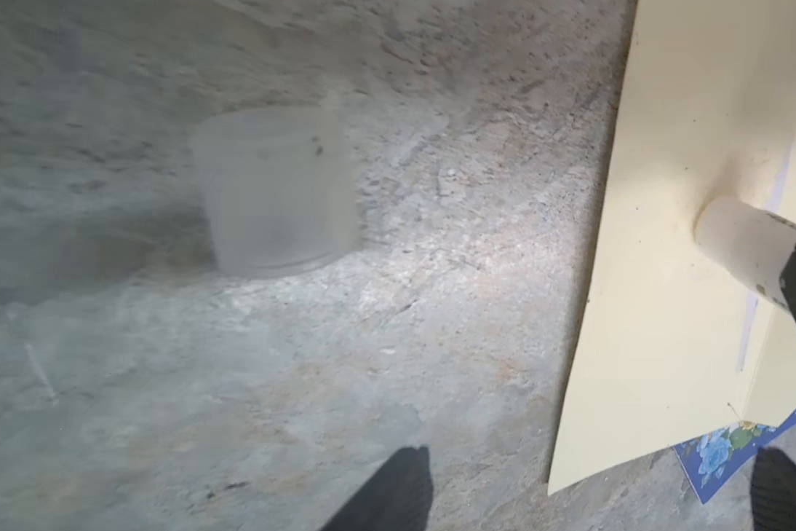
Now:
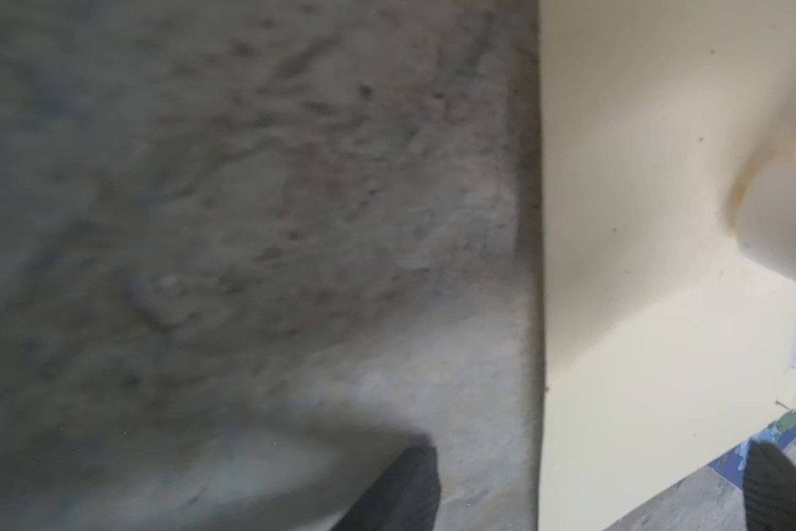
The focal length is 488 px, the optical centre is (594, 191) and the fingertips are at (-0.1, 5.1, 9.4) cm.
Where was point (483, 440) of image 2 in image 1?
[541, 339]
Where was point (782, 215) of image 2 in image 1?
[718, 225]
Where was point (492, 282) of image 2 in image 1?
[571, 224]
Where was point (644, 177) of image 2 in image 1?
[656, 181]
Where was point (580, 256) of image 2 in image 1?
[617, 220]
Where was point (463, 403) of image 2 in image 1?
[538, 303]
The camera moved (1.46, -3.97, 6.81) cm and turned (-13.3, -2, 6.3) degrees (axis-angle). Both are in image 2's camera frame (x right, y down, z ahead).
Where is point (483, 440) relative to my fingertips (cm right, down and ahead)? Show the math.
Same point in image 1: (541, 339)
Lens distortion: small
Corrected for the turn = (541, 339) rotated by (13.3, 2, -6.3) degrees = (570, 225)
Parallax in y = 225 - 440 = -215 px
Pixels from centre = 225 - 191 = 34 px
Depth = (focal length × move down - pixels from centre × move ahead) / parallax = (488 × (-3.97) - 34 × 6.81) / (-215) = (-1937.36 - 231.54) / (-215) = -2168.9 / (-215) = 10.1 cm
Right of the camera ≈ -2.3 cm
Down from the camera ≈ 4.8 cm
Offset = (right, down, depth) - fingertips = (-2.3, 4.8, 10.1) - (-0.1, 5.1, 9.4) = (-2.2, -0.3, 0.7) cm
Between the fingers? maybe
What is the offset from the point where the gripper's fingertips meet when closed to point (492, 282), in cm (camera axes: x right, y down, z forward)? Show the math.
Same point in image 1: (571, 224)
Lens distortion: small
Corrected for the turn = (571, 224) rotated by (13.3, 2, -6.3) degrees = (585, 112)
Parallax in y = 112 - 282 = -170 px
Pixels from centre = 112 - 191 = -79 px
Depth = (focal length × move down - pixels from centre × move ahead) / parallax = (488 × (-3.97) - (-79) × 6.81) / (-170) = (-1937.36 - (-537.99)) / (-170) = -1399.37 / (-170) = 8.2 cm
Right of the camera = (x - centre x) × depth / focal length = (492 - 594) × 8.2 / 488 = -1.7 cm
Down from the camera = (y - centre y) × depth / focal length = (282 - 191) × 8.2 / 488 = 1.5 cm
Offset = (right, down, depth) - fingertips = (-1.7, 1.5, 8.2) - (-0.1, 5.1, 9.4) = (-1.6, -3.6, -1.2) cm
Between the fingers? no
